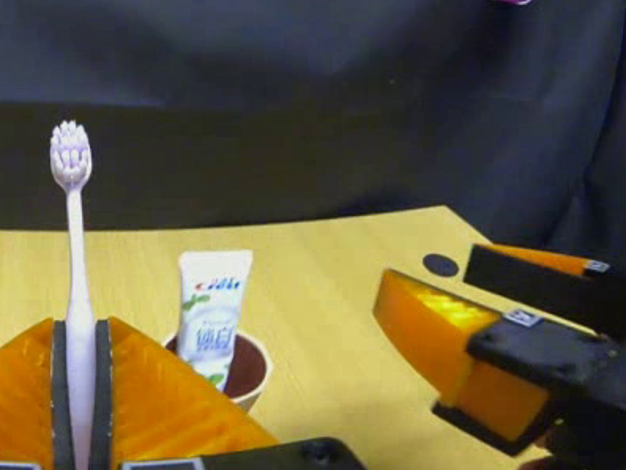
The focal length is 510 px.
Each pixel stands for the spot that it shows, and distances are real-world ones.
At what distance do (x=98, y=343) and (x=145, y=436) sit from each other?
0.046m

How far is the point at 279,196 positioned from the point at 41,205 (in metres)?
0.306

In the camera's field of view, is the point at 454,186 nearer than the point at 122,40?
No

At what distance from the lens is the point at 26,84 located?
1.335 feet

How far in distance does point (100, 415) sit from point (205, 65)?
1.539 feet

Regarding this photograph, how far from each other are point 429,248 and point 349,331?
25.5 cm

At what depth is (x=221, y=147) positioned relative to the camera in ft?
1.861

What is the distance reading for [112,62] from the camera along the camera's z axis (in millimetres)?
437

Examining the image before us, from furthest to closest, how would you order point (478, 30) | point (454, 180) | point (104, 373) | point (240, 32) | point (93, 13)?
point (454, 180) → point (478, 30) → point (240, 32) → point (93, 13) → point (104, 373)

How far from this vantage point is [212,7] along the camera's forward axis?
17.89 inches

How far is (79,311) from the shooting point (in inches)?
5.17

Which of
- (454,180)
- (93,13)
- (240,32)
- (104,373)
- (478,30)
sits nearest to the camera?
(104,373)

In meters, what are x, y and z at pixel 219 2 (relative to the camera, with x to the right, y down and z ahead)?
(-0.082, -0.268, 0.455)

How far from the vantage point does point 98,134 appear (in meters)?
0.478

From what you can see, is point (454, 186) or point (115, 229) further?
point (454, 186)

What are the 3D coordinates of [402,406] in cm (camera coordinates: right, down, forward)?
(9.9, 18.0, 44.2)

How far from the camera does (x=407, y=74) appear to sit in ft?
2.130

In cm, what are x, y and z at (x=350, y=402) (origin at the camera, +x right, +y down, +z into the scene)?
(4.8, 16.9, 43.1)

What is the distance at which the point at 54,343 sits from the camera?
12.0 centimetres

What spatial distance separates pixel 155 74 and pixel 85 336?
41.8 centimetres

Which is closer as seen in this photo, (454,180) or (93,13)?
(93,13)

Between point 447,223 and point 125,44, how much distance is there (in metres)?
0.591

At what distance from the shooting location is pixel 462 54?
68.4 cm
